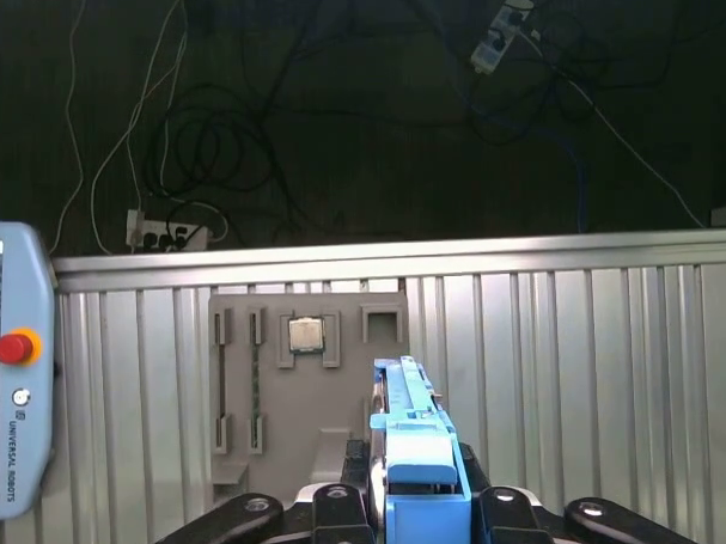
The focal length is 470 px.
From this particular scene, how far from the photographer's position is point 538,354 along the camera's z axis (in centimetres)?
50.2

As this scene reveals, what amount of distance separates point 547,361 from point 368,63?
109.4 cm

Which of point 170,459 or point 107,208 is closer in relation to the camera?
point 170,459

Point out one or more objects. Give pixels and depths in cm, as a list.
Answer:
- floor (681, 53): 135.2 cm

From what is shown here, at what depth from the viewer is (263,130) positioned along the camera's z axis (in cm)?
133.6

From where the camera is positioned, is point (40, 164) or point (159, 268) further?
point (40, 164)

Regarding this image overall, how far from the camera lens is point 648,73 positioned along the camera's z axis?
1.352 metres

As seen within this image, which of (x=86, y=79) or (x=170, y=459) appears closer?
(x=170, y=459)

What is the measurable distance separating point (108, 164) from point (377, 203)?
0.771m

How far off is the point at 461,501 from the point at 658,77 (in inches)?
63.43

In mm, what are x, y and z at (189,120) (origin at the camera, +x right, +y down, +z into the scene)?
(-489, -428, 1339)

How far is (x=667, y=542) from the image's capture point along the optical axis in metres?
0.094

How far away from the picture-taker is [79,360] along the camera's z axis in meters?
0.500

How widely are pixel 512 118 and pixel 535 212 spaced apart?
0.273m

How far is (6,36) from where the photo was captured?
4.465ft

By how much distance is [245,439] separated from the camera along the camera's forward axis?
0.486 metres

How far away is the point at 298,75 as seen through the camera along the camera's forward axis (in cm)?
133.7

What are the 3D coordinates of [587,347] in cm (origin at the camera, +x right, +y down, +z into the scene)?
(24.2, 8.1, 50.3)
